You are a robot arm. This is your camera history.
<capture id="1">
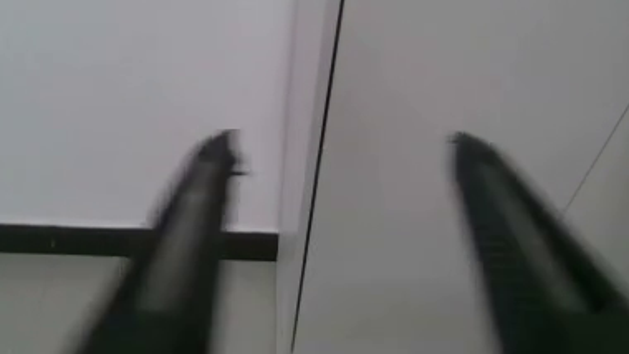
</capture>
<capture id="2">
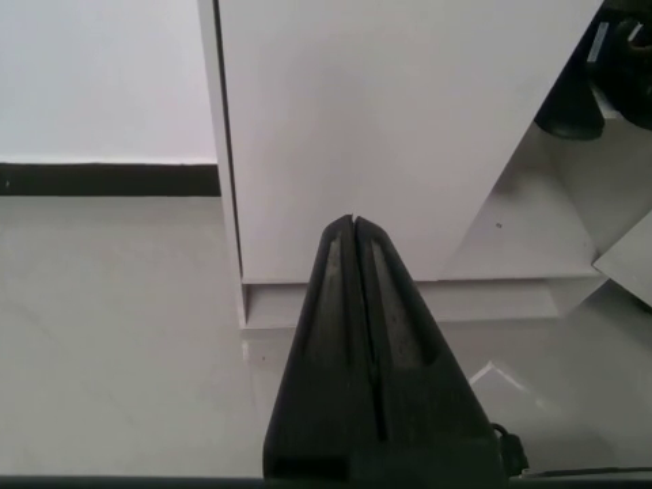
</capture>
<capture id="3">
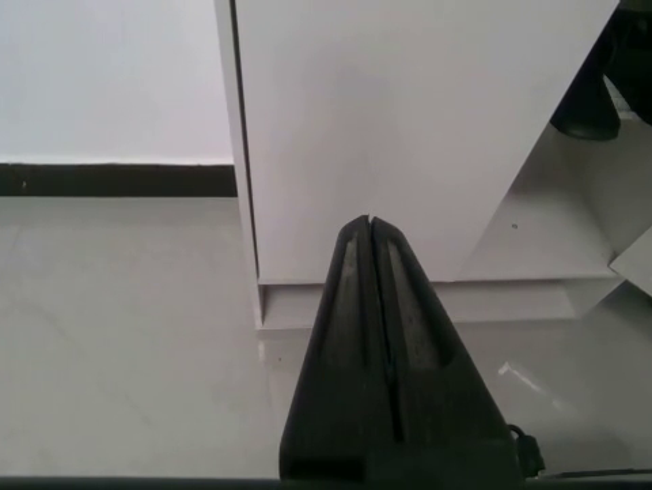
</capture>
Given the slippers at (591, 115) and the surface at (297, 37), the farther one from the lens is the slippers at (591, 115).
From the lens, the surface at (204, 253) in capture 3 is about 24.8 inches away.
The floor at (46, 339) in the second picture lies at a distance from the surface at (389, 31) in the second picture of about 20.7 inches.
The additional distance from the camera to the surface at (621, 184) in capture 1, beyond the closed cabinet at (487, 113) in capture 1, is 2.3 inches.
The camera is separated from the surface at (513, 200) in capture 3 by 23.0 inches.
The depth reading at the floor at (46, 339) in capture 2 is 21.0 inches.
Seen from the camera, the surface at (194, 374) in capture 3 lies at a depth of 21.2 inches.
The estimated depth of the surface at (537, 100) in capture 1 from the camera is 14.5 inches.
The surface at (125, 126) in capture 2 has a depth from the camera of 22.9 inches.
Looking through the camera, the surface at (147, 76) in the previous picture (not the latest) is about 20.8 inches away.
